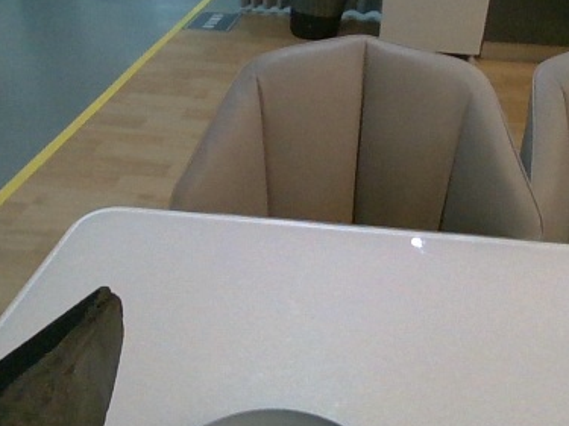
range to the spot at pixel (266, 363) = 56.6 centimetres.
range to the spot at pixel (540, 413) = 51.3 centimetres.
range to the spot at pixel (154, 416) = 51.4 centimetres.
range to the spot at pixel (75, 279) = 67.8 centimetres.
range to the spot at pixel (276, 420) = 48.9 centimetres.
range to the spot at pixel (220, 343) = 59.1 centimetres.
